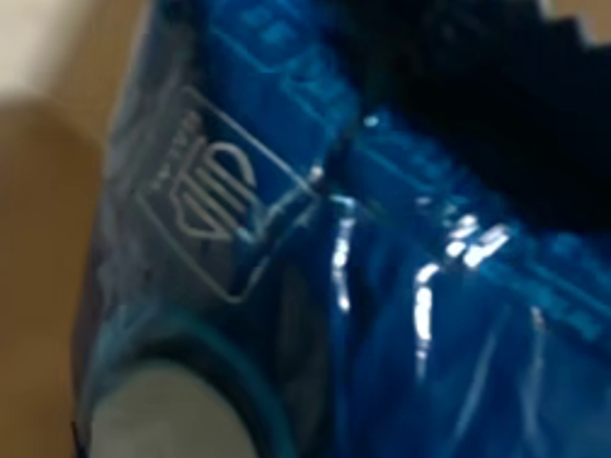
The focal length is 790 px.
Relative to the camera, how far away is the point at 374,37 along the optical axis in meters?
0.075

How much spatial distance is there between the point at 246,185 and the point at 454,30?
0.023 meters

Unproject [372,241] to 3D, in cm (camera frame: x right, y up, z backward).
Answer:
(0.5, -0.1, -6.9)

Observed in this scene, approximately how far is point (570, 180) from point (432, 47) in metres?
0.017

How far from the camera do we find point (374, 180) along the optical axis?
70mm

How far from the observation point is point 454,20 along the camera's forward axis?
7.4 centimetres

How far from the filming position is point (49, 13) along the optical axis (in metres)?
0.970

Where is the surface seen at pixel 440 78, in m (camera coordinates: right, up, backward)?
(0.012, 0.013, -0.075)

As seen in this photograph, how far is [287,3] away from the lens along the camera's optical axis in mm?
75

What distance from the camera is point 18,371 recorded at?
0.637m

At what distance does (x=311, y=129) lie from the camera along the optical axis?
0.233 ft

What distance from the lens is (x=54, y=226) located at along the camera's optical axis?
85.8 centimetres

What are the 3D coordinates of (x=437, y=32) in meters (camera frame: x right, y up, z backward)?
(0.011, 0.017, -0.075)

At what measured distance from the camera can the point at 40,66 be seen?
103.1 centimetres
